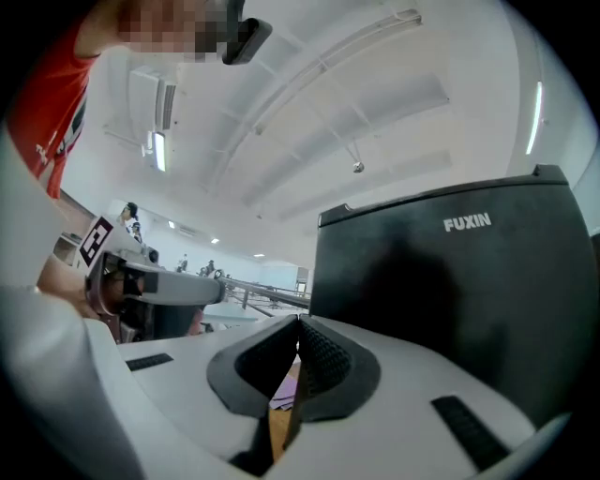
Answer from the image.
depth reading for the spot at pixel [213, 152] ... 2.55 m
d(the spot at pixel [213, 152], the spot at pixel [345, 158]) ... 2.89 m
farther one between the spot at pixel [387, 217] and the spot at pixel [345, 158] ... the spot at pixel [345, 158]
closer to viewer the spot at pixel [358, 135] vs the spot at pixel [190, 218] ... the spot at pixel [358, 135]
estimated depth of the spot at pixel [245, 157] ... 2.76 m
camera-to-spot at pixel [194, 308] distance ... 0.12 m
